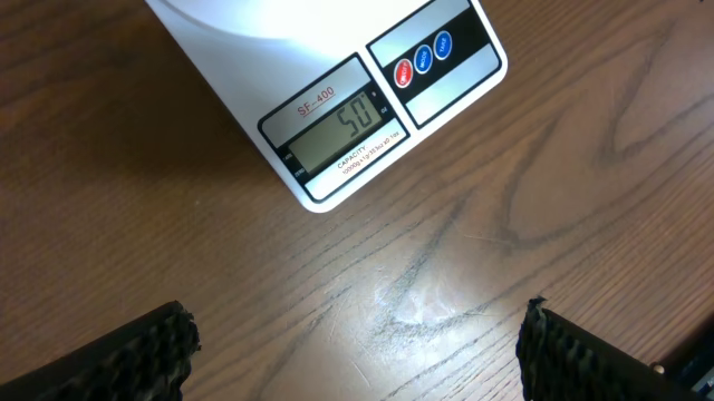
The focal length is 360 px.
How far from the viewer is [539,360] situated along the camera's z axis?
0.093m

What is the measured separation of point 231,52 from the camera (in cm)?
18.3

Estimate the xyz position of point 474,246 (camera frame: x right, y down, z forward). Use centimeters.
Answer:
(7.5, 3.0, 23.7)

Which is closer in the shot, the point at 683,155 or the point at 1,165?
the point at 1,165

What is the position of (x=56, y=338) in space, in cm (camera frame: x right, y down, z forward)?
(-16.7, 7.6, 19.8)

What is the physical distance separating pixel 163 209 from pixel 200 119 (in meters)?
0.055

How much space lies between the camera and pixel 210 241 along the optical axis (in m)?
0.209

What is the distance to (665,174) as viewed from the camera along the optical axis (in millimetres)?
260

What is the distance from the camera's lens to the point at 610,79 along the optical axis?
24.9cm

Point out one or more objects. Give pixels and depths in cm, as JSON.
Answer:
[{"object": "scale", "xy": [334, 123], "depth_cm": 19.9}]

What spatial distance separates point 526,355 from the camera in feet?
0.325

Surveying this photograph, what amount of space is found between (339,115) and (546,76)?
5.77 inches

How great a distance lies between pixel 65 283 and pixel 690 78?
42.8cm

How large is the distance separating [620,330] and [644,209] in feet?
0.292

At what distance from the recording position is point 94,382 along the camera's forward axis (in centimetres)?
6.5

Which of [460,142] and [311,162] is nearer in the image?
[311,162]

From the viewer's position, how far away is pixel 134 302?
0.669 ft

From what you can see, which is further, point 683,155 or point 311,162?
point 683,155
